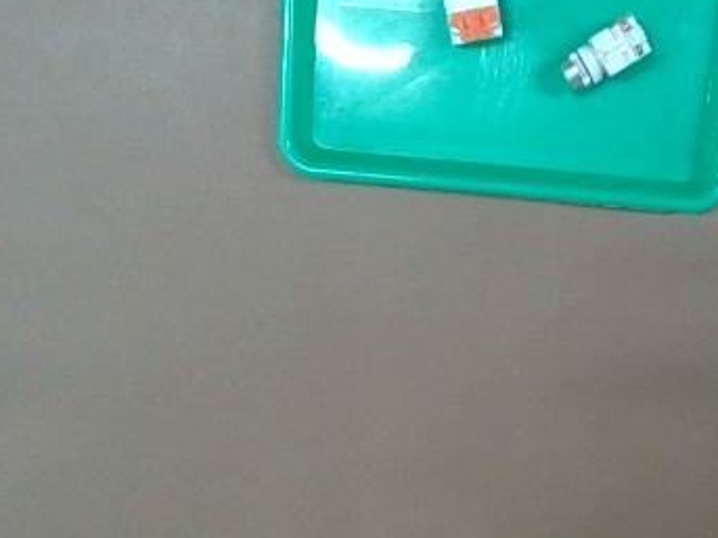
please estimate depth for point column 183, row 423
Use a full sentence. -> The camera is separated from point column 183, row 423 by 70.2cm.
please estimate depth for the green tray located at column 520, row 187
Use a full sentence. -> The camera is separated from the green tray located at column 520, row 187 by 59.6cm.
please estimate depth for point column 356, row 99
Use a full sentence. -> The camera is separated from point column 356, row 99 by 62.7cm.
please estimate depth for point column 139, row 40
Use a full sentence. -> The camera is separated from point column 139, row 40 by 64.7cm.
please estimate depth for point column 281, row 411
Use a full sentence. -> The camera is separated from point column 281, row 411 by 68.5cm.
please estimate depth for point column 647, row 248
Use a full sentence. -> The camera is separated from point column 647, row 248 by 60.8cm.
